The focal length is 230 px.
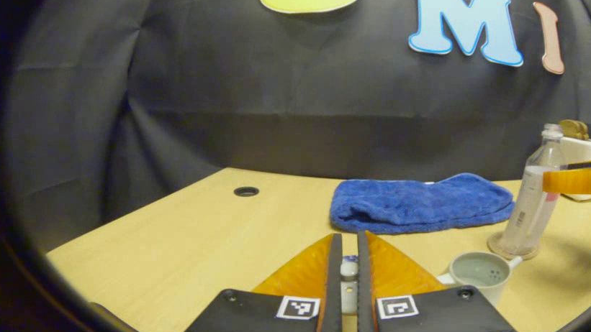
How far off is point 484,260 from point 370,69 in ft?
1.735

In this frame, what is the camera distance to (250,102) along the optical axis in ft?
1.957

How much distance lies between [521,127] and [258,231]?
758mm

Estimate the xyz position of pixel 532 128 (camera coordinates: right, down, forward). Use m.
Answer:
(0.708, -0.099, 0.412)

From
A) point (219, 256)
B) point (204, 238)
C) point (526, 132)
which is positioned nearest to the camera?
point (219, 256)

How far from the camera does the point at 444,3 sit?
385 millimetres

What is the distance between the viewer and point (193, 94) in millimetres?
608

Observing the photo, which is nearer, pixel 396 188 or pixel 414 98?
pixel 396 188

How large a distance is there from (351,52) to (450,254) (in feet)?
1.805

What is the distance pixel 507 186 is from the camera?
0.422m

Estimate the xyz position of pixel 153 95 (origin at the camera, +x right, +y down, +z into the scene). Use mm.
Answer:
(-478, -227, 619)

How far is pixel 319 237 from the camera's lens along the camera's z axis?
34.4 centimetres

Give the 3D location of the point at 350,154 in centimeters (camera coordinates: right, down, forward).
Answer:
(14.3, -3.4, 59.1)

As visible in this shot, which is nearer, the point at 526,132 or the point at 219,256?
the point at 219,256

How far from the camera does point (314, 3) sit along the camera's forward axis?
46.5cm

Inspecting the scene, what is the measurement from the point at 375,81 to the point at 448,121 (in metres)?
0.234

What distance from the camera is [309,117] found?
1.912 ft

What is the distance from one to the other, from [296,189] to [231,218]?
0.205 meters

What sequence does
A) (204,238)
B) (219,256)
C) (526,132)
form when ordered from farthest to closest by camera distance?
(526,132) → (204,238) → (219,256)

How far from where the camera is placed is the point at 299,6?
475 mm

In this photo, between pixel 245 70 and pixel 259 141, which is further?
pixel 259 141

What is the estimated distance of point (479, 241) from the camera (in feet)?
0.851

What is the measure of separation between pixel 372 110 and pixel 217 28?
0.525 m
